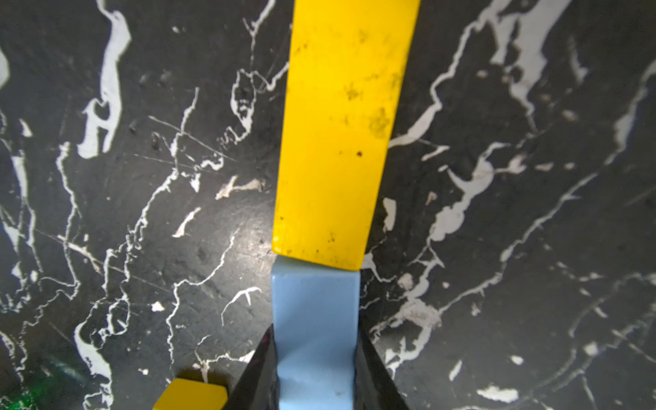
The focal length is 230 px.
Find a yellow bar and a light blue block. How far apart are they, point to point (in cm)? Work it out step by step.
Yellow bar: pixel (352, 124), depth ≈ 5.9 cm
Light blue block: pixel (315, 292), depth ≈ 7.1 cm
Offset across the image ≈ 4.5 cm
Depth offset = 7.1 - 5.9 = 1.2 cm
Distance = √(offset across the image² + depth offset²) = √(4.5² + 1.2²) = 4.7 cm
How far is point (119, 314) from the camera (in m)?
0.106
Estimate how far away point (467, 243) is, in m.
0.077
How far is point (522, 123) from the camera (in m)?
0.065
